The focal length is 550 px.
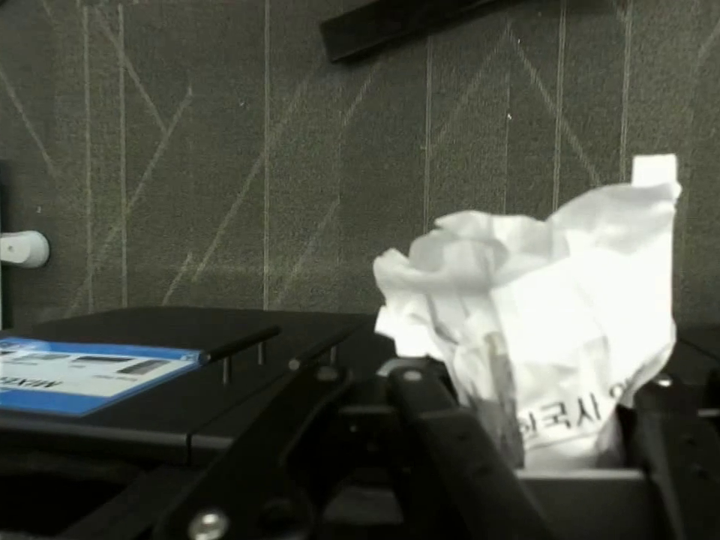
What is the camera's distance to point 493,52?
37.65 inches

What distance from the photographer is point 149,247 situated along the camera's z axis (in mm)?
1138

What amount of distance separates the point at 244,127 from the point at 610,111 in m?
0.667

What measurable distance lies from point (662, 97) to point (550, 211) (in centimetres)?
26.0

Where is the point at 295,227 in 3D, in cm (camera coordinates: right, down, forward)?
(-12.3, -8.1, 106.1)

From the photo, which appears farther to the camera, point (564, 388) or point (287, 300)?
point (287, 300)

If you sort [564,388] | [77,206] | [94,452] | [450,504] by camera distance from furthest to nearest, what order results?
[77,206] > [94,452] > [564,388] > [450,504]

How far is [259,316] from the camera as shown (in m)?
0.928

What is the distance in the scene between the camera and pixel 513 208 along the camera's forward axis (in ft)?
3.156

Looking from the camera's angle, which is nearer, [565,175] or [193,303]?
[565,175]

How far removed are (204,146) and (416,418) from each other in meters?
1.077

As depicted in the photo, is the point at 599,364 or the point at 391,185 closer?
the point at 599,364

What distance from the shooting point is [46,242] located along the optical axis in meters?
1.194

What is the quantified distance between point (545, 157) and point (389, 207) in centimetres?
29.0

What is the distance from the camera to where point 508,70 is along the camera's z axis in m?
0.952

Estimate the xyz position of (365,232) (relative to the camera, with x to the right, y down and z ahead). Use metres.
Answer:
(0.011, -0.071, 1.028)

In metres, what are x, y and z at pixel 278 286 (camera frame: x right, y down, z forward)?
(-0.156, 0.031, 1.076)

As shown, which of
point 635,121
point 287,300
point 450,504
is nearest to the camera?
point 450,504

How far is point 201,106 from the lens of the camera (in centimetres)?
109.5

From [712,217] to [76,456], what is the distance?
95.1 cm

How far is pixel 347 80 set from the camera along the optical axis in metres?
1.021

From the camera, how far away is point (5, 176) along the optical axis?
1212 mm

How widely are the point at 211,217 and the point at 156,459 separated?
2.557ft
